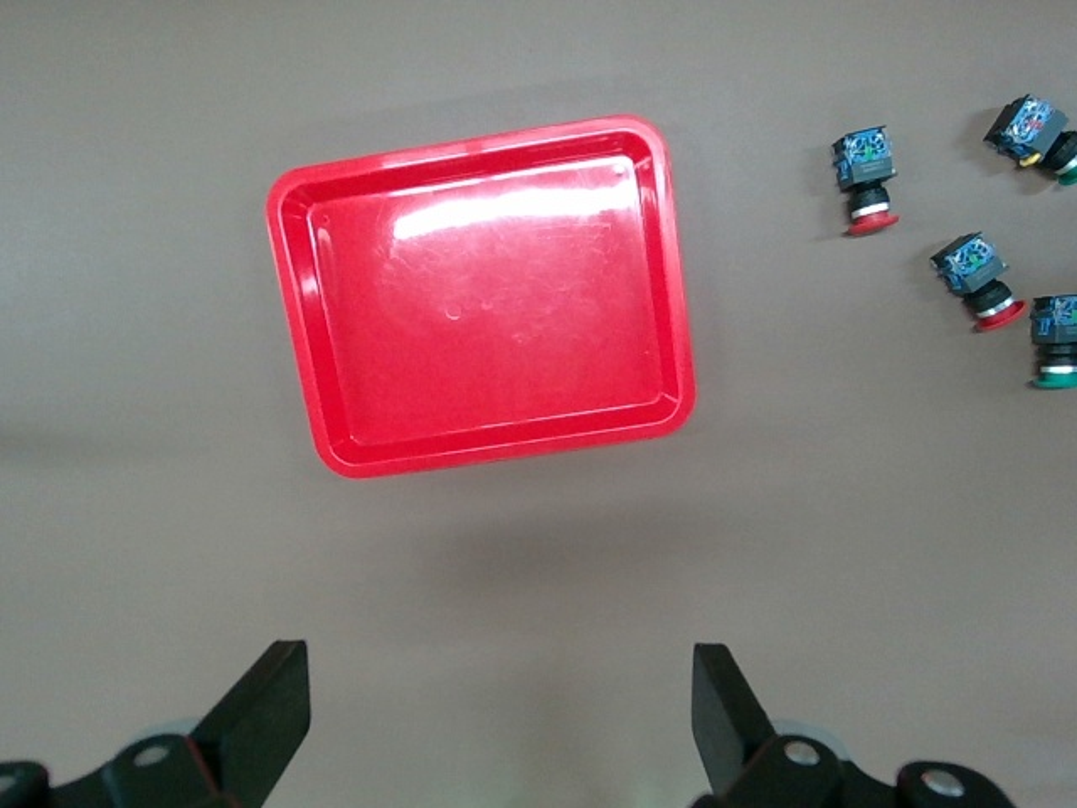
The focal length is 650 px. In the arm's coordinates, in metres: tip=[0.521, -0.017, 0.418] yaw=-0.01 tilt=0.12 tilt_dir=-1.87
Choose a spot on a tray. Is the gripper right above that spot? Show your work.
Tray: at (483, 290)
Spot straight below the gripper: (548, 385)
Gap right in the image: about -0.055 m
Gap up in the image: about 0.084 m
Image right, in the arm's axes = (cos(yaw), sin(yaw)) = (cos(-0.01), sin(-0.01)) = (1.000, -0.010)
Image up, in the arm's axes = (-sin(yaw), cos(yaw)) = (0.010, 1.000)
Move = gap right * image right + gap up * image up = -0.055 * (1.000, -0.010) + 0.084 * (0.010, 1.000) = (-0.054, 0.085) m
New position = tip + move = (0.521, -0.017) + (-0.054, 0.085) = (0.467, 0.068) m
Length of the move = sqrt((-0.054)^2 + 0.085^2) = 0.101 m
Lined up (within 0.02 m)? 0.101 >= 0.02, so no
